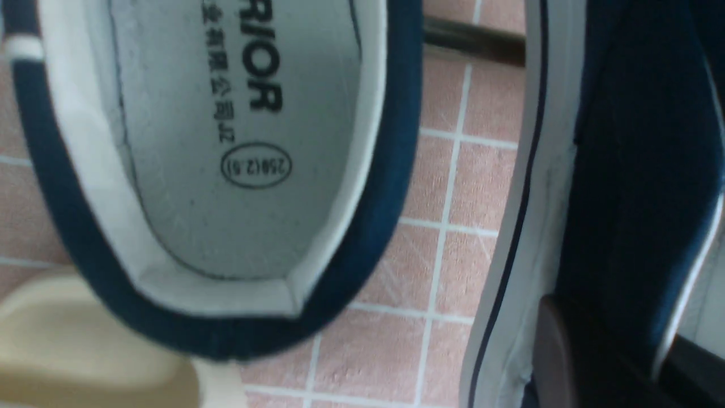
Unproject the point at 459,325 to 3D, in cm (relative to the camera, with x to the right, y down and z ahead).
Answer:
(4.4, 5.3, 23.1)

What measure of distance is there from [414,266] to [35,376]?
154 mm

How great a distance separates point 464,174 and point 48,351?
18.1cm

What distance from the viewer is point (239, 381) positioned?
0.20m

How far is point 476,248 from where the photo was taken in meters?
0.23

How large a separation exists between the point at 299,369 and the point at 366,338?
0.03 meters

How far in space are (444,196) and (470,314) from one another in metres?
0.05

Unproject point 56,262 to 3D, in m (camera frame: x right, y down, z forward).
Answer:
(-0.125, 0.022, 0.212)

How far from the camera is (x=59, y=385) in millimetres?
195

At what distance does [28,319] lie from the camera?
19.2 cm

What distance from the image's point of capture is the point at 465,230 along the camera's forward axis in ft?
0.75

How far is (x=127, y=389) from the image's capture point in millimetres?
199

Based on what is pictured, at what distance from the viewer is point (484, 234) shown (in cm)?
23.1

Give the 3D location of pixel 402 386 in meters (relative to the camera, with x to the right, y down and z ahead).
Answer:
(0.018, 0.079, 0.229)

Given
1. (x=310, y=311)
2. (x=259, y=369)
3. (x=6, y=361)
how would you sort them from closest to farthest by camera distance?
(x=310, y=311), (x=6, y=361), (x=259, y=369)

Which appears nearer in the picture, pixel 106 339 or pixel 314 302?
pixel 314 302

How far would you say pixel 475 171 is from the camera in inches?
9.03

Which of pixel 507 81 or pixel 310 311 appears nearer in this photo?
pixel 310 311

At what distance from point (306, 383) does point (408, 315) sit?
2.10 inches

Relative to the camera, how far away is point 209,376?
0.20 m

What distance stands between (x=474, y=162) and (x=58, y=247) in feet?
0.59

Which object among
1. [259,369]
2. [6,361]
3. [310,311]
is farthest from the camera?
[259,369]

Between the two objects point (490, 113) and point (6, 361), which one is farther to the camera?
point (490, 113)
